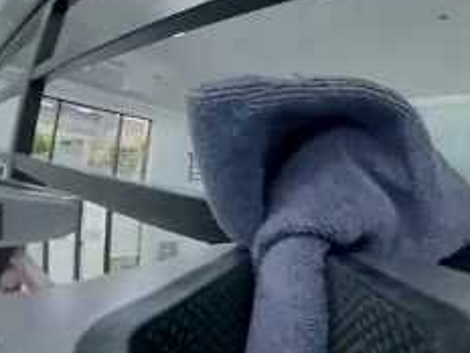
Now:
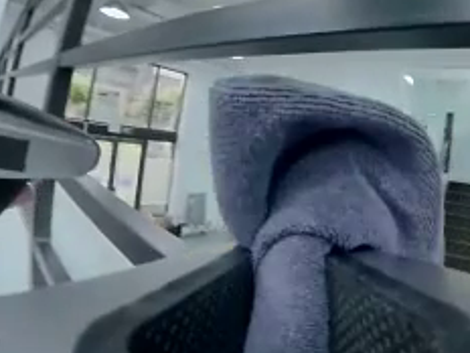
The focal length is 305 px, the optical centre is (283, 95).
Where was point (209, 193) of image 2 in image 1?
[181, 241]
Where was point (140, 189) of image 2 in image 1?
[109, 242]
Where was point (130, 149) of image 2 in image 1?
[96, 201]
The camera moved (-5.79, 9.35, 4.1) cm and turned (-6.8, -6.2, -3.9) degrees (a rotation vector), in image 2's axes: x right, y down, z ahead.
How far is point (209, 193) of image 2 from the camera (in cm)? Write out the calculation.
Match in image 1: (181, 241)
Lens distortion: too large to triangulate
Depth by eye ≈ 891.7 cm
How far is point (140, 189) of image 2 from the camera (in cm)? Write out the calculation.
Match in image 1: (109, 242)
Lens distortion: too large to triangulate
Depth by eye ≈ 759.5 cm
